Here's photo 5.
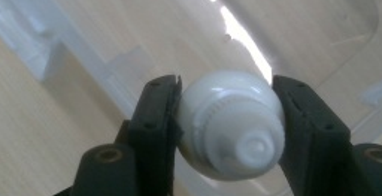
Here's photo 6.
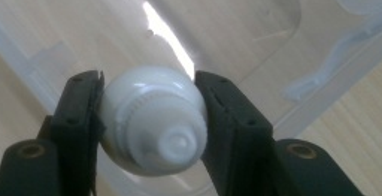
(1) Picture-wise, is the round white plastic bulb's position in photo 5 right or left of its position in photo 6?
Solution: Right
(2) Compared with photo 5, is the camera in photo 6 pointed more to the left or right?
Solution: Right
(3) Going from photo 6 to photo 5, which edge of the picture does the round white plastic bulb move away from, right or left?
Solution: Left
